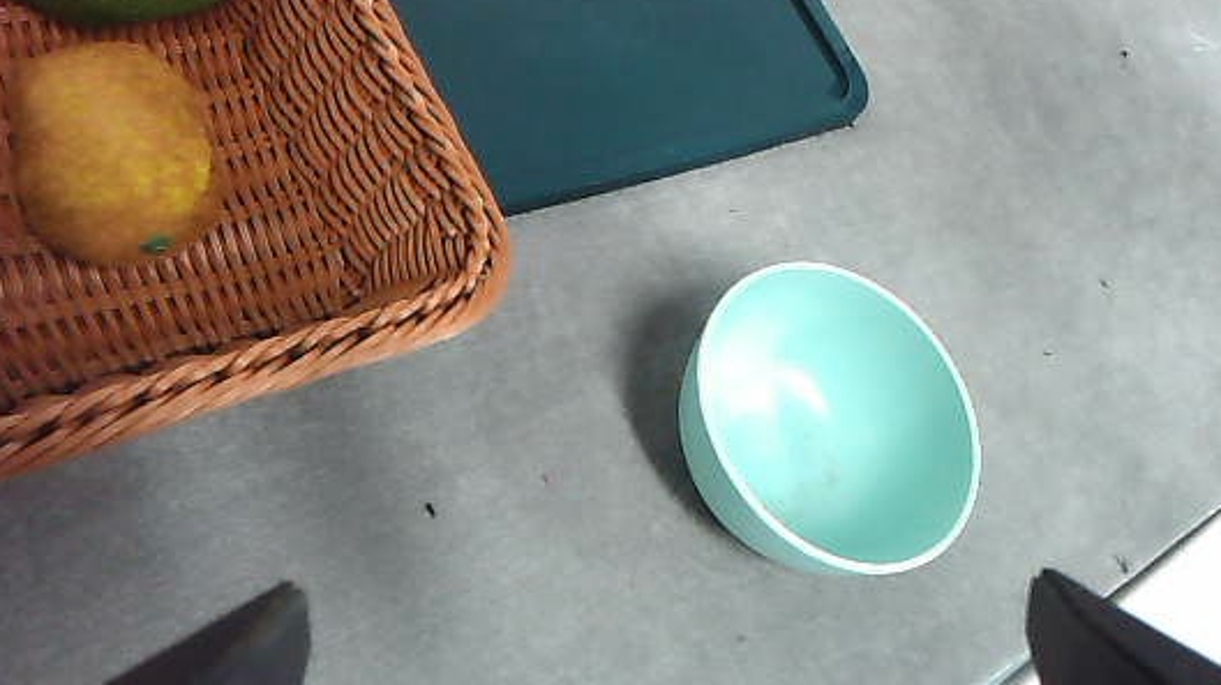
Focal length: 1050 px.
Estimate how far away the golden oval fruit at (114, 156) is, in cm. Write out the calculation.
True span ≈ 6.5 cm
Edge pixels: (94, 43), (133, 261)
Apparent span = √((133 − 94)² + (261 − 43)²) = 221 px
Distance = focal length × true span / apparent span = 1050 × 6.5 / 221 = 30.9 cm
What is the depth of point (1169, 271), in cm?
60.0
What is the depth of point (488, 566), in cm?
35.3
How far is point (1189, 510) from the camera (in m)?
0.522
